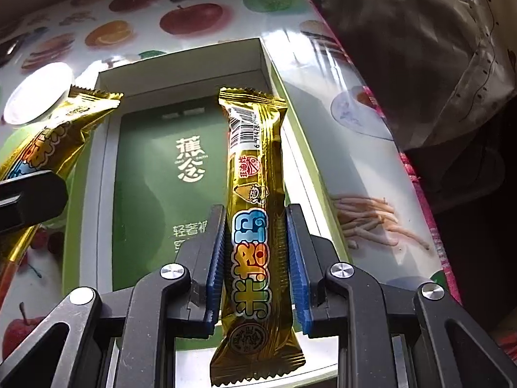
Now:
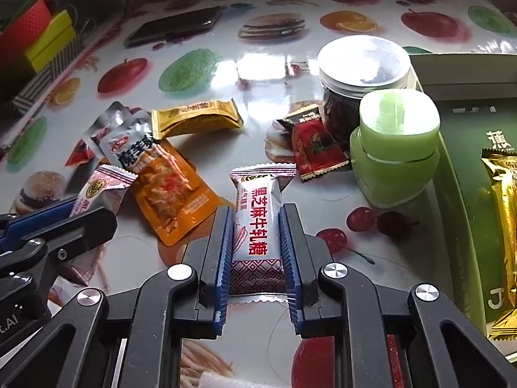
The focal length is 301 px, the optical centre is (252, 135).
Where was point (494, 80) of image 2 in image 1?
[219, 74]
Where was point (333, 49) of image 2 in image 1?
[21, 87]
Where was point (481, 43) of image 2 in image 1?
[237, 30]
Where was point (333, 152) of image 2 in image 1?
hidden
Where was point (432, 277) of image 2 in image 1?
hidden
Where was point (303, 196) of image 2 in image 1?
hidden
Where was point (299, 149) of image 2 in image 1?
hidden
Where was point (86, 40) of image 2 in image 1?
out of view
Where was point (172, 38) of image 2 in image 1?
out of view
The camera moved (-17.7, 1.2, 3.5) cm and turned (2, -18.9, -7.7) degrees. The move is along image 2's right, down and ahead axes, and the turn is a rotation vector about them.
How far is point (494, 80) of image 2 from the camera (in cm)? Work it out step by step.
Match in image 1: (219, 74)
Lens distortion: too large to triangulate
Depth by eye ~ 22.4 cm
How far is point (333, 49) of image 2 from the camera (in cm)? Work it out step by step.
Match in image 1: (21, 87)
Lens distortion: too large to triangulate
Depth by eye ~ 21.8 cm
